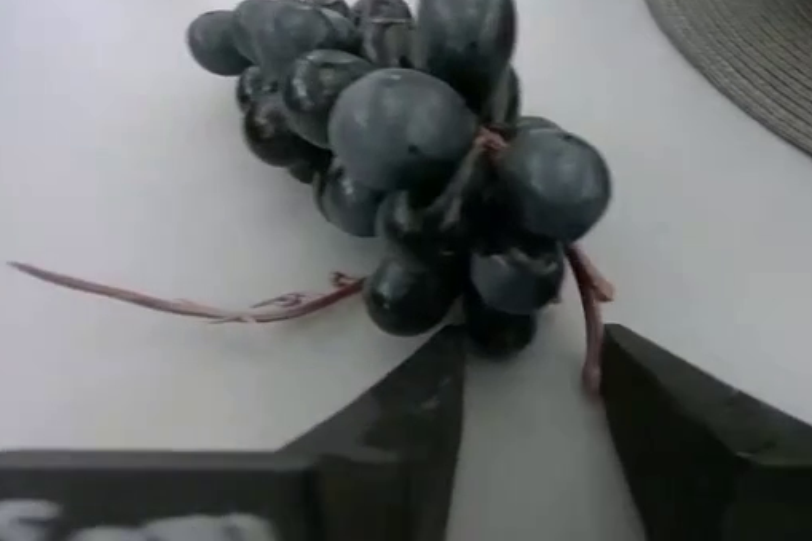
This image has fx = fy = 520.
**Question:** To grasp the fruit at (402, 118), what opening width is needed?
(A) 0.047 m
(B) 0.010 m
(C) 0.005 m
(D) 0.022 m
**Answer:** D

